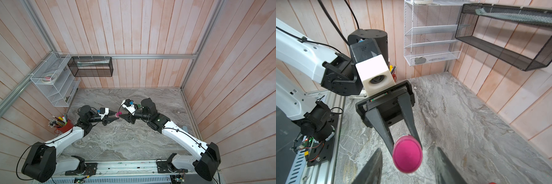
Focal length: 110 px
Q: Measure how far the lid at pixel (407, 157) is from the gripper's fingertips.
[A] 2 cm
[B] 9 cm
[C] 4 cm
[D] 18 cm
A: [A]
